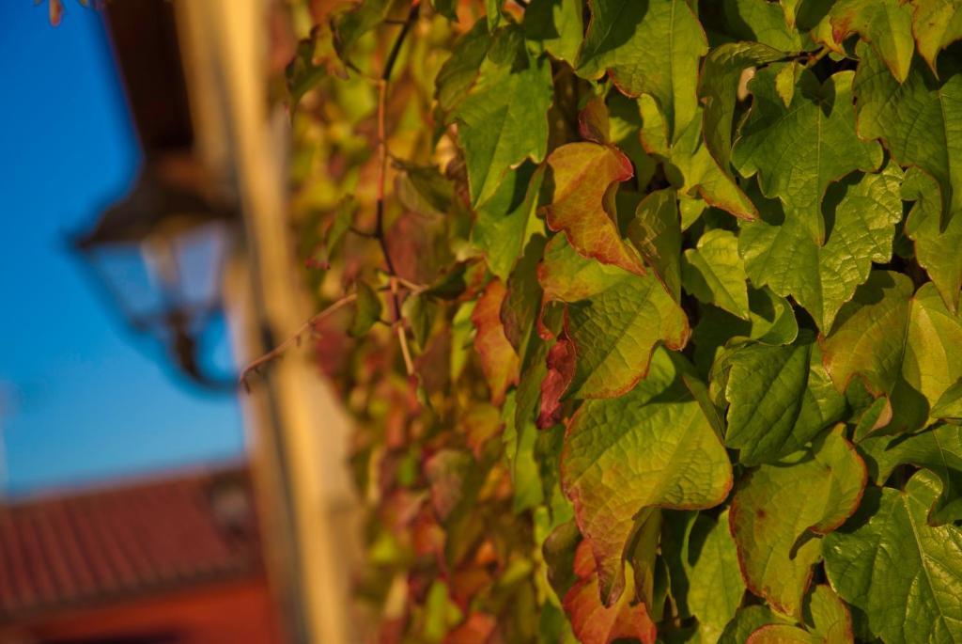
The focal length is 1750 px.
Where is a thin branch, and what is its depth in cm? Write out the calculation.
Position in the image: (294, 337)
Endpoints: (240, 378), (355, 292)
Apparent size = √((355 − 240)² + (378 − 292)²) = 144 px
Actual size ≈ 8.1 cm
Distance = focal length × actual size / apparent size = 1750 × 8.1 / 144 = 98.4 cm
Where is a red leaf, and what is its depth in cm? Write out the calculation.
Position in the image: (590, 201)
Endpoints: (572, 144), (608, 263)
Apparent size = √((608 − 572)² + (263 − 144)²) = 124 px
Actual size ≈ 5.5 cm
Distance = focal length × actual size / apparent size = 1750 × 5.5 / 124 = 77.6 cm
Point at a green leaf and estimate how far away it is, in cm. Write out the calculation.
Position in the image: (636, 468)
Endpoints: (601, 593), (682, 384)
Apparent size = √((682 − 601)² + (593 − 384)²) = 224 px
Actual size ≈ 9.8 cm
Distance = focal length × actual size / apparent size = 1750 × 9.8 / 224 = 76.6 cm
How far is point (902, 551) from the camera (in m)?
0.735
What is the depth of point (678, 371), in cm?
78.3
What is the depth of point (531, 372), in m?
0.814
